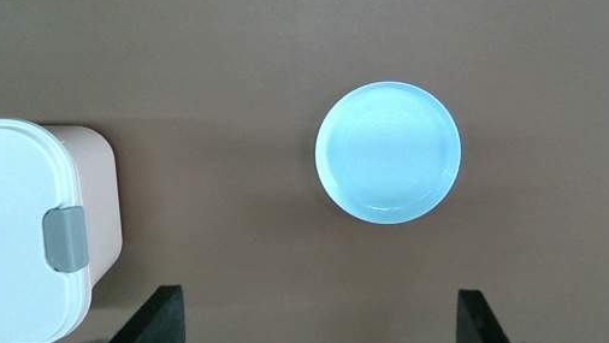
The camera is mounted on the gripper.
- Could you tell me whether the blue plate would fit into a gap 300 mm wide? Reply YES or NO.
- YES
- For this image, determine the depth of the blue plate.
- Around 602 mm
